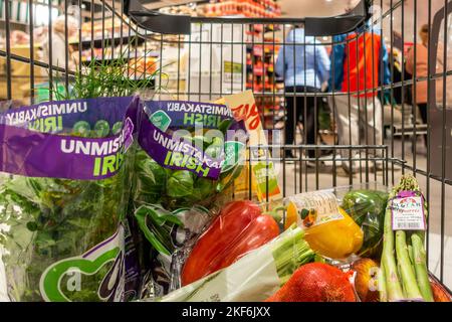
Query: Guess how far the green vegetable at [405, 245] is from the lens. Measure in centimetres. Digits only.
Result: 77.8
Query: Compare the depth of the red bell pepper at [229, 239] and the point at [243, 276]. Which is farther?
Result: red bell pepper at [229, 239]
Query: How much distance separates the camera from the yellow bell pepper at [329, 234] (centimetres)? Digits only.
Result: 81.7
